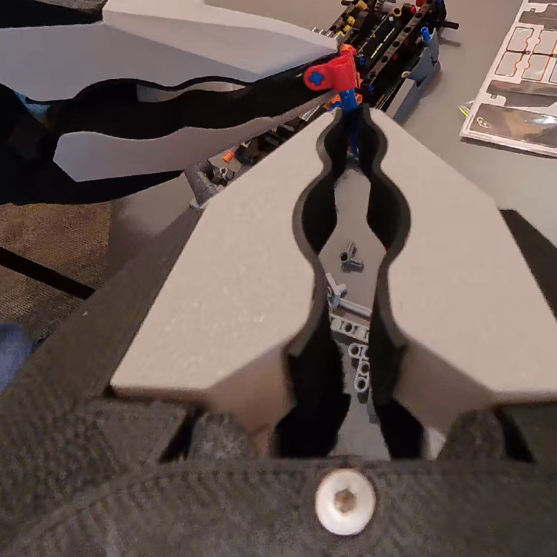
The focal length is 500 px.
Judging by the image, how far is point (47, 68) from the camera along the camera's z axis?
0.464 feet

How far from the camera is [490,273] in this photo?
78mm

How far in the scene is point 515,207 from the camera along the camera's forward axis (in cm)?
27.8

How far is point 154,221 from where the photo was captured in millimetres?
415

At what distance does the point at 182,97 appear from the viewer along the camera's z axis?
0.528 feet

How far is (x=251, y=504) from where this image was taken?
57 millimetres

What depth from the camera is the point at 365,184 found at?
33.1 centimetres

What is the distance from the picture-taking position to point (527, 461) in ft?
0.20

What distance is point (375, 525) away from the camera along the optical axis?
0.06 meters
